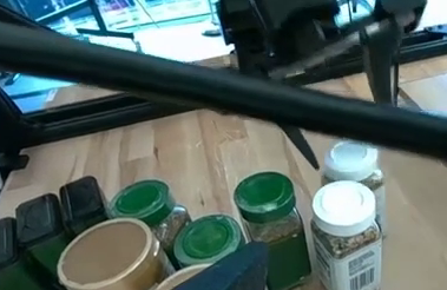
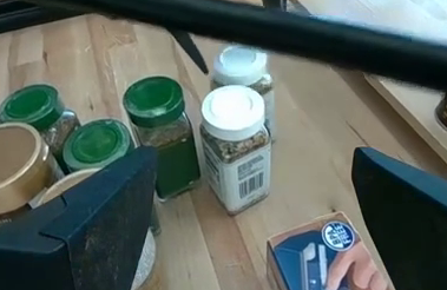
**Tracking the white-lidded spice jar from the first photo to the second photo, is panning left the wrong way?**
no

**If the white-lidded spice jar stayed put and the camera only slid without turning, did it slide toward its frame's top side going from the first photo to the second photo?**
no

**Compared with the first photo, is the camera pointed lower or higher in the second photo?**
lower

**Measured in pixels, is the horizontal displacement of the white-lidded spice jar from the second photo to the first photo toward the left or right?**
right

